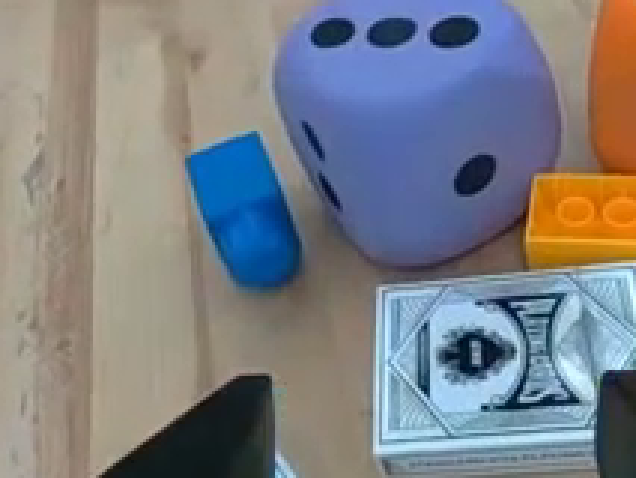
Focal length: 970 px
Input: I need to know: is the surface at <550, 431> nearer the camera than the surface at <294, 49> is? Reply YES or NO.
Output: YES
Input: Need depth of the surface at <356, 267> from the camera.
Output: ~14.5 inches
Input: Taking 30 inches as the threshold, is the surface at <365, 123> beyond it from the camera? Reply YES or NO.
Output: NO
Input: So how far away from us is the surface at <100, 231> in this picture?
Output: ~16.4 inches
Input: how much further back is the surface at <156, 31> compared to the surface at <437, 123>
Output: ~7.8 inches
